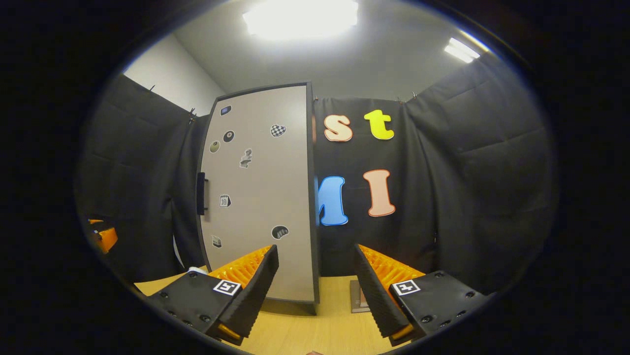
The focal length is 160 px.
Operator: Give me the depth of pixel <209, 225>. No need to be exact.
Robot: 392 mm
Operator: Of pixel <287, 266> and pixel <397, 135>, which lies nearer to the camera?
Robot: pixel <287, 266>
Operator: Who's closer to the camera, pixel <293, 89> or pixel <286, 270>?
Robot: pixel <286, 270>
Operator: Estimate depth: pixel <268, 107>. No need to be exact.
Robot: 440 mm
